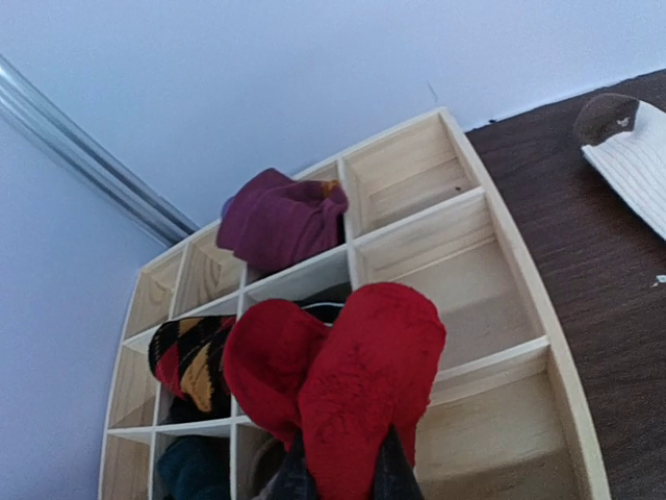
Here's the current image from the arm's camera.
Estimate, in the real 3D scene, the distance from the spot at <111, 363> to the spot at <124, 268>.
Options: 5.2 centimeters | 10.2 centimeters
10.2 centimeters
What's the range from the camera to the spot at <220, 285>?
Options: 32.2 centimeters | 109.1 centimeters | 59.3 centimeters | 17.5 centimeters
32.2 centimeters
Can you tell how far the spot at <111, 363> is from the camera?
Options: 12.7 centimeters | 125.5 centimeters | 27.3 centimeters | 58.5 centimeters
27.3 centimeters
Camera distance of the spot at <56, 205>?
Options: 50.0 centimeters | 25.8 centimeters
25.8 centimeters
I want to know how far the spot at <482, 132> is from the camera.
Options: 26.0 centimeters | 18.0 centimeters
26.0 centimeters
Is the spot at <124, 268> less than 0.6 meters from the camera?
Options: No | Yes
Yes
